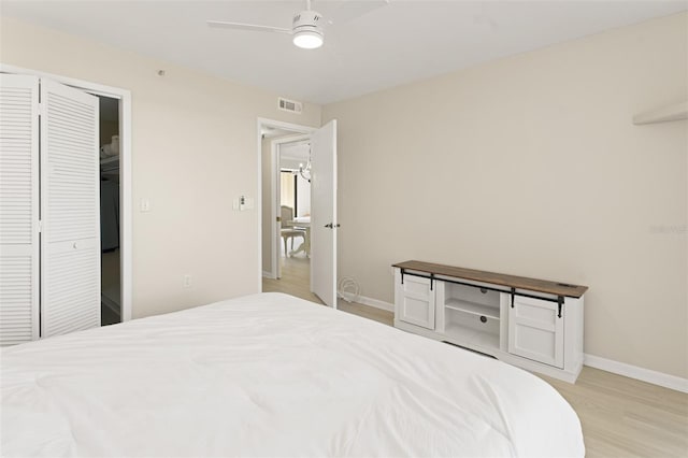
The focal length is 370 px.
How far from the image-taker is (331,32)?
2.64 m

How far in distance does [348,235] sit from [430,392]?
11.0ft

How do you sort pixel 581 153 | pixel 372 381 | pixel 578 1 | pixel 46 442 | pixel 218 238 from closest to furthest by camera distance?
pixel 46 442 → pixel 372 381 → pixel 578 1 → pixel 581 153 → pixel 218 238

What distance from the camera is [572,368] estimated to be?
254 centimetres

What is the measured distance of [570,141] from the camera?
110 inches

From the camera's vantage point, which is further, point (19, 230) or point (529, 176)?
point (529, 176)

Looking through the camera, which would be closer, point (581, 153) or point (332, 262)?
point (581, 153)

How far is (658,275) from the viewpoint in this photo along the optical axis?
8.18ft

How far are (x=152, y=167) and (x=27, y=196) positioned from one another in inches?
36.2

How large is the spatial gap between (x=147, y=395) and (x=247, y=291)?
2.80 m

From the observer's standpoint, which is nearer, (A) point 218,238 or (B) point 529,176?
(B) point 529,176

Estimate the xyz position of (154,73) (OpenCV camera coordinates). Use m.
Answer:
(-1.63, -1.34, 3.17)

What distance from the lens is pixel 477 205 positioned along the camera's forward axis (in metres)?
3.35

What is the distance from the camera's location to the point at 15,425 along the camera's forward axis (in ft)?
3.20

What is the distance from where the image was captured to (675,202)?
7.90 feet

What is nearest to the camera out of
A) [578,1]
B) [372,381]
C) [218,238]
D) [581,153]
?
[372,381]

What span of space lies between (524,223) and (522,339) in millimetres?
947

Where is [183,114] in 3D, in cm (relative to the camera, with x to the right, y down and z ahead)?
(-146, -104, 334)

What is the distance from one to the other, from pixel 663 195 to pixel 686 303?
72 cm

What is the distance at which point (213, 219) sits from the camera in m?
3.60

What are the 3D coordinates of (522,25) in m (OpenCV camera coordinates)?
(1.24, -1.41, 2.55)

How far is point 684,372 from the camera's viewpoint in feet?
7.95

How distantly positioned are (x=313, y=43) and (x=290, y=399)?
5.88 feet
